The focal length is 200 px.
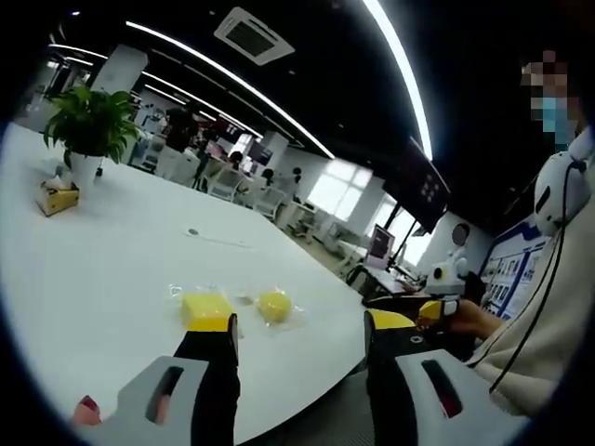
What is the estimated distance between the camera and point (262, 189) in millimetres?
3254

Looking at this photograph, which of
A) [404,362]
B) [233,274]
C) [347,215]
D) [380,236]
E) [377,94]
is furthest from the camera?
[347,215]

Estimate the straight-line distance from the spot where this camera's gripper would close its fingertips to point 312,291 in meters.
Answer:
0.596

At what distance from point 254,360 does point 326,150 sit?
598.4 centimetres

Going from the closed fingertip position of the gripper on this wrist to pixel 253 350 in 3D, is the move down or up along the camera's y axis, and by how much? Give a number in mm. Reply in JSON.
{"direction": "down", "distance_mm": 183}

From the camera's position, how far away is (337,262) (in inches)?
179.99

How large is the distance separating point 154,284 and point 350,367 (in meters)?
0.463

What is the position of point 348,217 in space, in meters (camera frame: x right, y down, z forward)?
(1.321, -0.155, 5.421)

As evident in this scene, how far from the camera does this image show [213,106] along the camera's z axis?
5.017 m

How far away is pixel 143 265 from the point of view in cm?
31.7

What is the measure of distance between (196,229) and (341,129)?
4.202 m

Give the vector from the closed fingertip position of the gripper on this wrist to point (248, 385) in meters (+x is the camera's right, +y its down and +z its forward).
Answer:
(-0.078, 0.199, 0.096)

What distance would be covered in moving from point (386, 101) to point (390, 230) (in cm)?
331.7

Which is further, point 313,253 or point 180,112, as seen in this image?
point 313,253

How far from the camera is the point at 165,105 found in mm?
4097

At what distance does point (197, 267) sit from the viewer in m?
0.446

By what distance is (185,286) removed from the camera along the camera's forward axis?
355 millimetres

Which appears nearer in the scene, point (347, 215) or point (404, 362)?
point (404, 362)

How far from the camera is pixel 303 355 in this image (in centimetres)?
34.9

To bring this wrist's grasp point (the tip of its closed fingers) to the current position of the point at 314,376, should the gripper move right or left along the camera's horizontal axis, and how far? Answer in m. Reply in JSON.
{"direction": "right", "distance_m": 0.029}

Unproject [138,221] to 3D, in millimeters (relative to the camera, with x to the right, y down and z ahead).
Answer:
(-476, -5, 430)

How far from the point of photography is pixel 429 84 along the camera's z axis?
4.770 feet

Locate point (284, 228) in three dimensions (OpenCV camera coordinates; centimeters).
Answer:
(-39.6, 11.6, 486.5)

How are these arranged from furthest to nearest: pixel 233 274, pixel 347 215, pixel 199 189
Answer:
pixel 347 215 > pixel 199 189 > pixel 233 274

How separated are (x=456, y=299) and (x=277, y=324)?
1.255ft

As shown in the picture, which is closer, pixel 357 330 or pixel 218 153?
pixel 357 330

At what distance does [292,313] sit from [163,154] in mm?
2824
